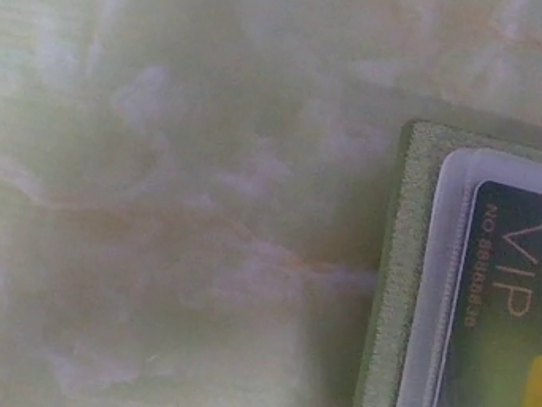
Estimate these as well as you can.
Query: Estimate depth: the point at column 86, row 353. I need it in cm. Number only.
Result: 13.2
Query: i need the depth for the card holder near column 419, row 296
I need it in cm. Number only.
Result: 13.2
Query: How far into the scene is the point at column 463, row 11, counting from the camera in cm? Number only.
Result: 15.2
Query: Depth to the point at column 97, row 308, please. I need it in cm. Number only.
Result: 13.3
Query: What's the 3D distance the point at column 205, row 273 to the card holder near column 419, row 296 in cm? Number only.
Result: 4.5
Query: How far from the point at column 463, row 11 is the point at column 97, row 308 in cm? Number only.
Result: 11.0
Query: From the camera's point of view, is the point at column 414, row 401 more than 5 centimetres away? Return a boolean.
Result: True
